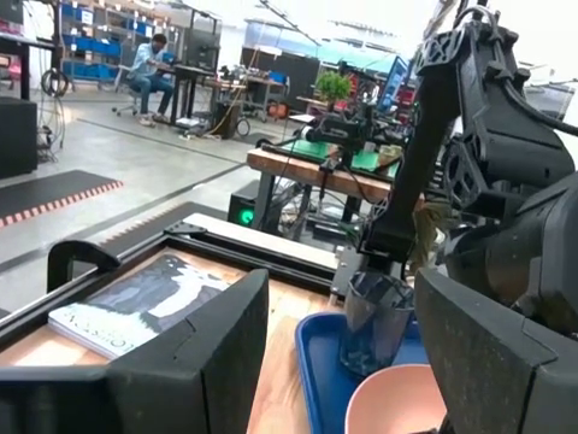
### how far between the spot at pixel (98, 152) and the spot at pixel (305, 234)
1. 245 cm
2. 432 cm
3. 139 cm
1.

### What distance is there between the spot at pixel (267, 168) and the spot at pixel (218, 169)?
1. 123 cm
2. 245 cm
3. 174 cm
4. 87 cm
2.

### I'd like to know how much farther the spot at pixel (98, 152) is than the spot at pixel (178, 218) from where the camera is.
1. 100 cm
2. 167 cm
1.

### how far away is the spot at pixel (577, 109) from the camera in this shot
1. 408 cm
2. 257 cm
3. 162 cm
1.

